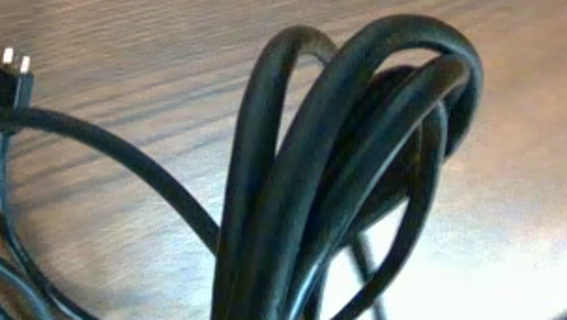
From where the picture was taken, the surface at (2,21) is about 21.2 cm away.
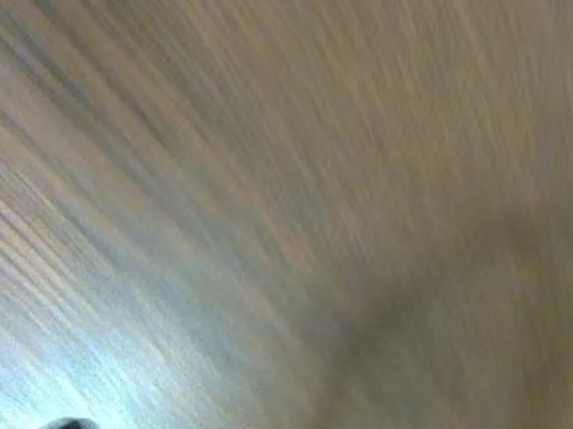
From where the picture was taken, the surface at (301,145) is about 13.9 cm away.
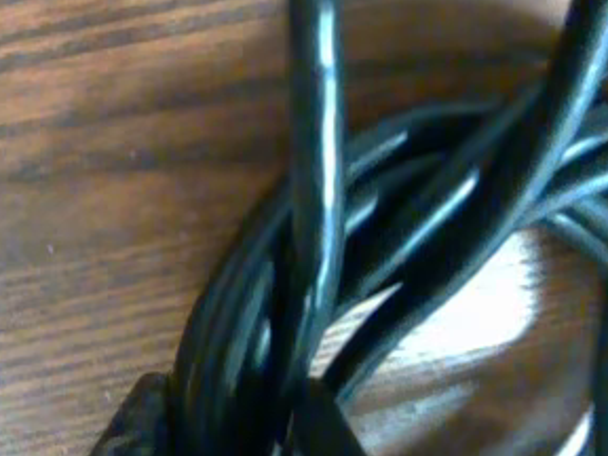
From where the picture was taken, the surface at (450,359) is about 12.0 cm away.
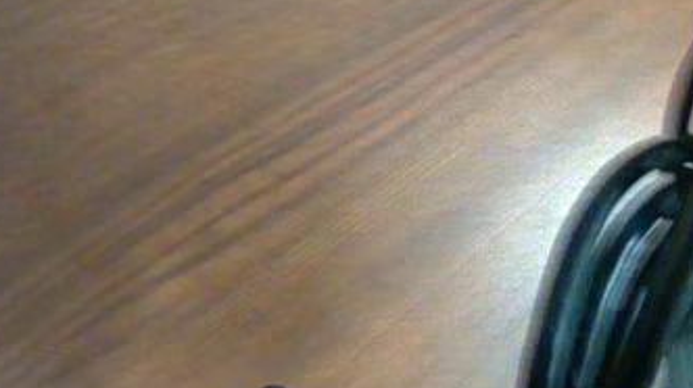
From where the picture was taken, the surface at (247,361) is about 28.5 cm away.
